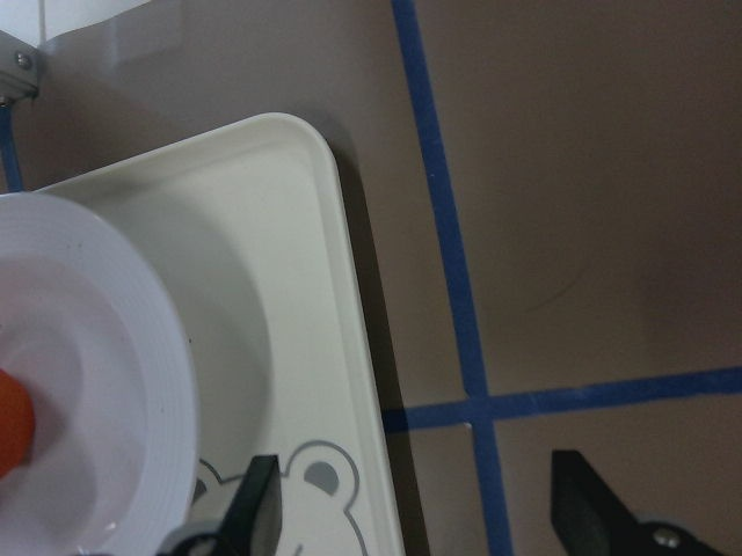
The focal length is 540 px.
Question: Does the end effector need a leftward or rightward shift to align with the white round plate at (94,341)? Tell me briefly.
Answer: Left, judging by the image.

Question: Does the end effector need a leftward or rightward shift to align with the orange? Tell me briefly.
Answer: Left, judging by the image.

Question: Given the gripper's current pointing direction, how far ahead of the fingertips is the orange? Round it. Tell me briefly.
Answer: 12 cm in the pointing direction.

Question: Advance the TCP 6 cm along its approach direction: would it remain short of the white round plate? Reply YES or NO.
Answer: YES.

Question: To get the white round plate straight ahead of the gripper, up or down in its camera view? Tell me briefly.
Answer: Up, as the camera sees it.

